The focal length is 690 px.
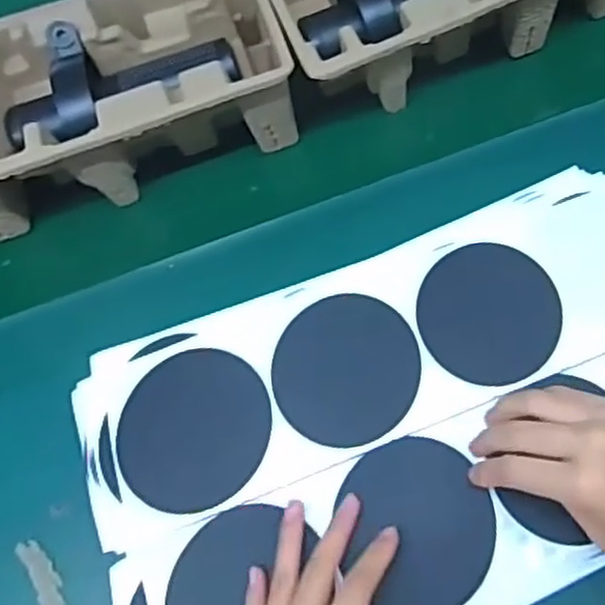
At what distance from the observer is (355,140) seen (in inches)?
23.06

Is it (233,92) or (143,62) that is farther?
(143,62)

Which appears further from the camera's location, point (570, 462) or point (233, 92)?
point (233, 92)

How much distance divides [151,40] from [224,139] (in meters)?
0.099

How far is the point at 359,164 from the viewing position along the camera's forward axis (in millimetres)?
591

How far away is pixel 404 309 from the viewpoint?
0.466 meters

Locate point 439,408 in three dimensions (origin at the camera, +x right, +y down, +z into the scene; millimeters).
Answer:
(95, 68, 478)

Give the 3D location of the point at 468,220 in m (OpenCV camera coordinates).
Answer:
(0.126, -0.062, 0.503)

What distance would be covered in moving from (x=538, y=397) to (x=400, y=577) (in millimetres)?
129

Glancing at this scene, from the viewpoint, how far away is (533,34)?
1.752 ft

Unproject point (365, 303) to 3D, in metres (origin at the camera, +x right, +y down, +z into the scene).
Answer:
(0.045, -0.002, 0.475)

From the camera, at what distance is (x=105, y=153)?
20.33 inches

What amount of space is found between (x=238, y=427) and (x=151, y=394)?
0.210 feet

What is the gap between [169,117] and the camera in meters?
0.485

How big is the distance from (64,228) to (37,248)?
0.025 metres

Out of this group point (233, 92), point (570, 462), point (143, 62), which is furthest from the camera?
point (143, 62)

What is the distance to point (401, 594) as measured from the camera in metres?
0.429

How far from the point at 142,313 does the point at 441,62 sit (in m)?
0.321

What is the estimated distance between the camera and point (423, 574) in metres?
0.430

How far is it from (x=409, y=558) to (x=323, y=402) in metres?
0.102

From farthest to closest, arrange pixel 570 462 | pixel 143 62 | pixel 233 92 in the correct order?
1. pixel 143 62
2. pixel 233 92
3. pixel 570 462

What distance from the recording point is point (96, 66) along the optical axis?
1.799 feet

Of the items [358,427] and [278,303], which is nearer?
[358,427]
